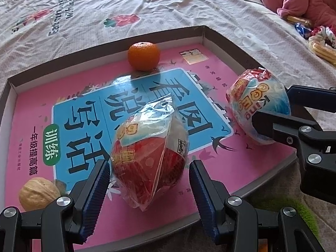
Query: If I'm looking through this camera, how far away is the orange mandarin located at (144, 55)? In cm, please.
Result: about 22.2 cm
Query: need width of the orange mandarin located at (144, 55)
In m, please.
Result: about 0.040 m
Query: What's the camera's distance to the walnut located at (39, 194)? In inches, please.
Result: about 4.3 in
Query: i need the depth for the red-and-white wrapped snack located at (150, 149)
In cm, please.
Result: about 10.1 cm
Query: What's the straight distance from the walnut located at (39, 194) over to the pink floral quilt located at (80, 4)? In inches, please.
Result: about 19.2 in
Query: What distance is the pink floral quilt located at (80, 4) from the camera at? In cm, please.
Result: about 42.8 cm
